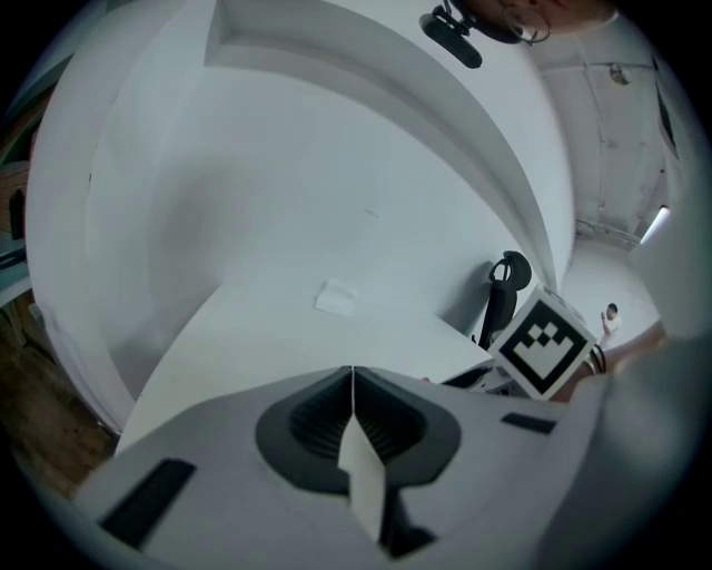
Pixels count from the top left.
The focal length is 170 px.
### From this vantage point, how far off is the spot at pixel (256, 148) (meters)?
0.286m from the camera.

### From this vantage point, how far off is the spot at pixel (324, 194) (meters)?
0.384m from the camera.

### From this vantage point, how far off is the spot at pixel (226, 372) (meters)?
0.170m from the camera.

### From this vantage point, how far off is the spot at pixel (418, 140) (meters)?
0.409m from the camera.

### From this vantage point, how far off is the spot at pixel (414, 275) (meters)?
0.584m from the camera.

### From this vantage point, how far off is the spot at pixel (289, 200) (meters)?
0.360m from the camera.

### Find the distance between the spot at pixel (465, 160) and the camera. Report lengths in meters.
0.492m or so.

